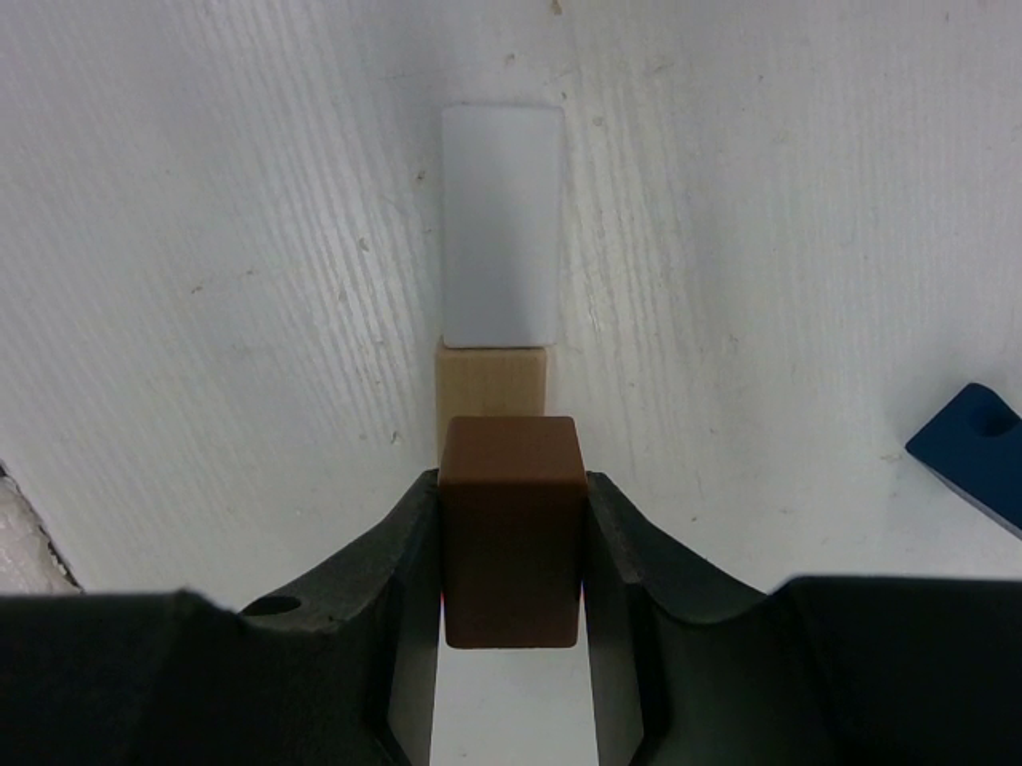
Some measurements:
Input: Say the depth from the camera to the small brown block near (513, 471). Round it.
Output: Approx. 5 in
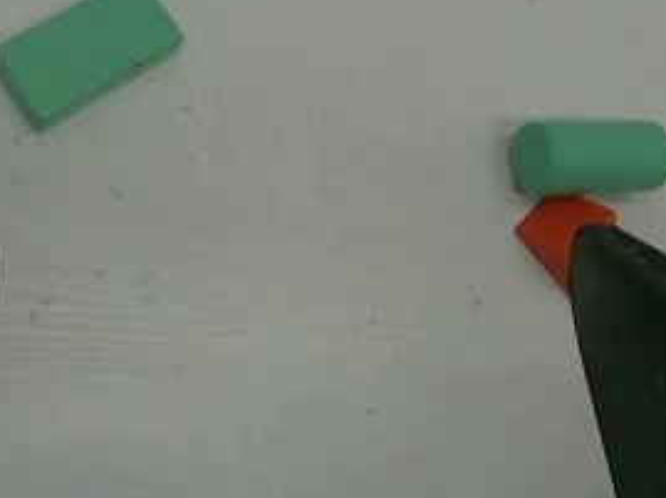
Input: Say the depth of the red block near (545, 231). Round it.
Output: Approx. 15 in
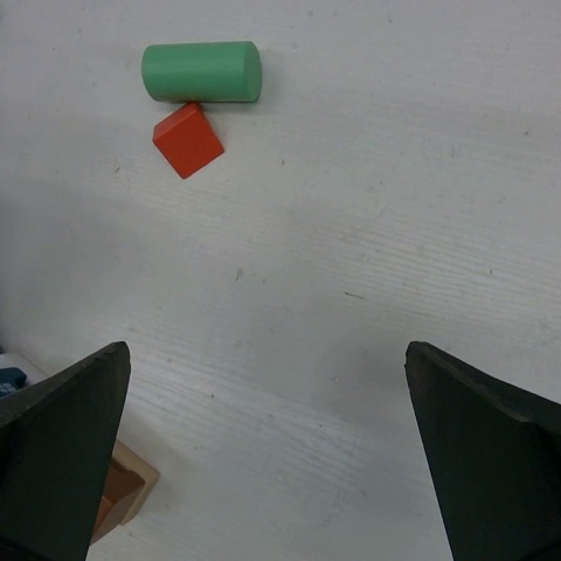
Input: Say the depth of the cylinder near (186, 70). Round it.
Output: Approx. 9 in
